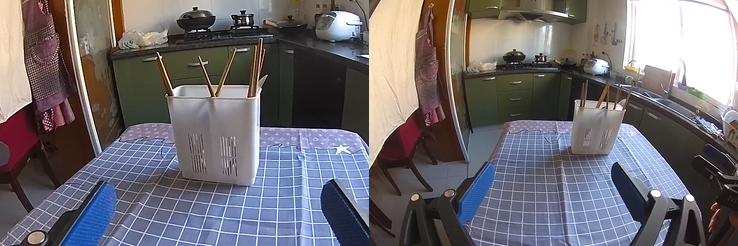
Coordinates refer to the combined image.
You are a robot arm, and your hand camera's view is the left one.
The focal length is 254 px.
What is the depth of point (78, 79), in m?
1.215
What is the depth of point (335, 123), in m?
1.210
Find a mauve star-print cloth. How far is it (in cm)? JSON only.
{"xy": [300, 137], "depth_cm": 55.2}
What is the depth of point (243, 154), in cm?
38.9
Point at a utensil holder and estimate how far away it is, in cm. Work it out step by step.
Location: (218, 131)
Edges: (171, 127), (259, 132)
Apparent size = sqrt((259 - 171)^2 + (132 - 127)^2) = 88 px
Real size ≈ 14.1 cm
Distance = focal length * real size / apparent size = 254 * 14.1 / 88 = 40.7 cm
